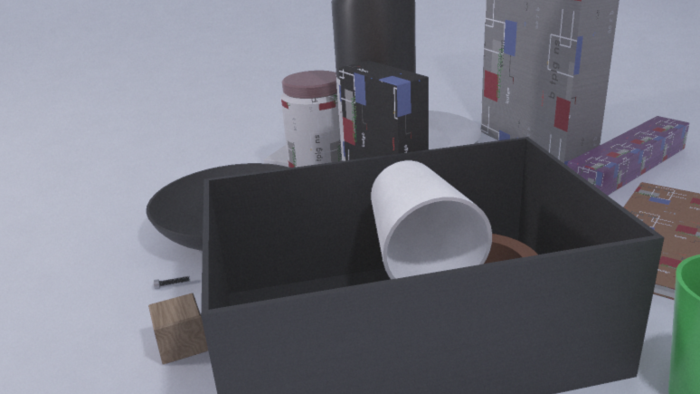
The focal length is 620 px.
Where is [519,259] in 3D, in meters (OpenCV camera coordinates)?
(0.108, 0.040, 0.389)

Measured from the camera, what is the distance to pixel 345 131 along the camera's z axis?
62.8 cm

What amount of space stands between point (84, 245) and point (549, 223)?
49.4 centimetres

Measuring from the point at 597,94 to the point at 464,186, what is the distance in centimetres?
28.4

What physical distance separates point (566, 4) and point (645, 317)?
42.0cm

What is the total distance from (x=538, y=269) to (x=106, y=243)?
49.3 centimetres

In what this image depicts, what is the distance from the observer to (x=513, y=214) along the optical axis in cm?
60.9

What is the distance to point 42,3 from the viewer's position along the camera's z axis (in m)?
2.56

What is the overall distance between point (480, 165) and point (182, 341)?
0.31 m

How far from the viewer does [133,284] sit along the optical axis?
2.004 feet

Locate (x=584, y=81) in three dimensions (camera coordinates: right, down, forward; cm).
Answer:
(28.2, -13.8, 73.8)

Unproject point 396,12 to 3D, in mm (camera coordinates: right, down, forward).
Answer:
(47, -183, 616)

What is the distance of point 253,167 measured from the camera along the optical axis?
0.76 metres

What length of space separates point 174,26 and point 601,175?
5.046 ft

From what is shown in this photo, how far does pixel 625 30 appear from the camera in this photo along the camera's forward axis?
151.4 centimetres

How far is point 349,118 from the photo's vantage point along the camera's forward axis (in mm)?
613

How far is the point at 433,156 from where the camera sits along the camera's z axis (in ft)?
1.85

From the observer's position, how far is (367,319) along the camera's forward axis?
382mm
